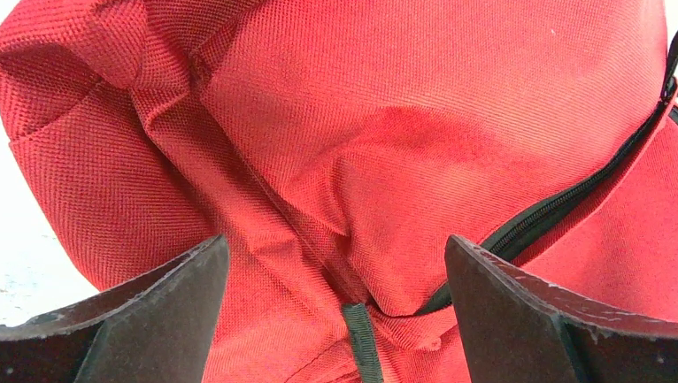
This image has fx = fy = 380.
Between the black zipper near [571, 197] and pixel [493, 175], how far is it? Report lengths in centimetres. 6.2 centimeters
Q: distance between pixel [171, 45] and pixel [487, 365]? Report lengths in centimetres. 12.8 centimeters
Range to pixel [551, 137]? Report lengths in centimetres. 17.2 centimeters
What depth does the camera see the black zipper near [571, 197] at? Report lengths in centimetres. 20.1 centimeters
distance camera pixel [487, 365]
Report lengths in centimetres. 10.6 centimeters
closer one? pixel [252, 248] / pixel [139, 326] pixel [139, 326]
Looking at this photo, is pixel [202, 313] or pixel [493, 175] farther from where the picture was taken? pixel [493, 175]
